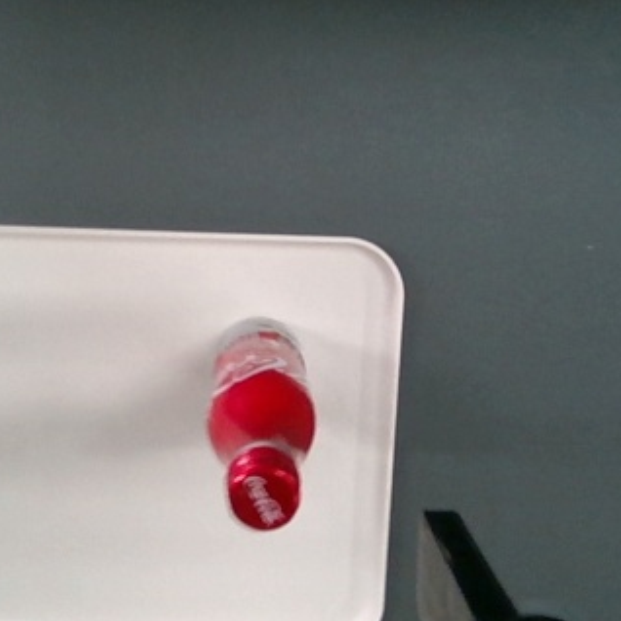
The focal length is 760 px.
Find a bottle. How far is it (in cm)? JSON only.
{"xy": [260, 420], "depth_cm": 30.5}
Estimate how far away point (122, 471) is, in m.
0.44
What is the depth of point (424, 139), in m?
0.41
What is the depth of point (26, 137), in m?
0.41
